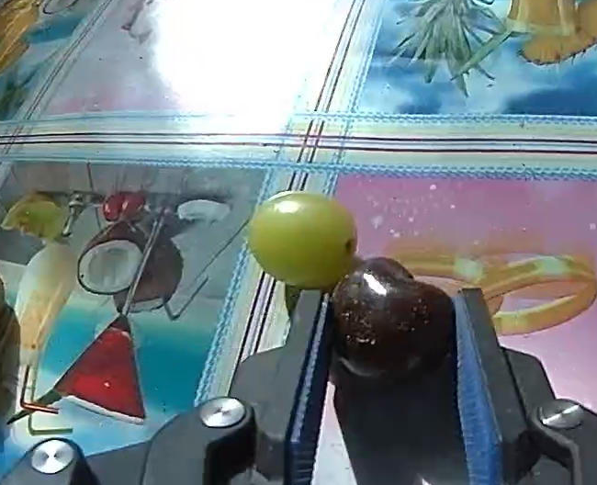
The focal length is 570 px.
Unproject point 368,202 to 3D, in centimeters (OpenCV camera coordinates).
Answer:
(1.9, -1.1, 14.9)

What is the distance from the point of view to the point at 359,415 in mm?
122

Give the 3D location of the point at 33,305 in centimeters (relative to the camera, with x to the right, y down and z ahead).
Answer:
(-8.7, 2.2, 17.0)

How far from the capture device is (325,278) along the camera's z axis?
130 mm

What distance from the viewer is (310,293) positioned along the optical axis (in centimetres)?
11.5

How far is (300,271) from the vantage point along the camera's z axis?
13.0 cm

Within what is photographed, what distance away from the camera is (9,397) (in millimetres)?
155

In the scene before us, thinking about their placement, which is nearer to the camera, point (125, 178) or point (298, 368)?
point (298, 368)

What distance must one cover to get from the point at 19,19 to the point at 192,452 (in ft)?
1.03

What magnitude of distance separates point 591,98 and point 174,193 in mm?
128

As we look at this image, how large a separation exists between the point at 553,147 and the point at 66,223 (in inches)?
6.11

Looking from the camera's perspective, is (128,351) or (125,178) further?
(125,178)

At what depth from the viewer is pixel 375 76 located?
172mm

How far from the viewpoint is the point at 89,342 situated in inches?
6.12

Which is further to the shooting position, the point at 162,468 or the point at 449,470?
the point at 449,470

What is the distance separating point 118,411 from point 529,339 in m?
0.10

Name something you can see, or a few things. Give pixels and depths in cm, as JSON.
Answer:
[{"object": "green grape", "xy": [300, 237], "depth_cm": 12.8}, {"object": "dark cherry", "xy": [390, 329], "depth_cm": 10.8}]

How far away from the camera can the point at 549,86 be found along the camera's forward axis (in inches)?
5.83
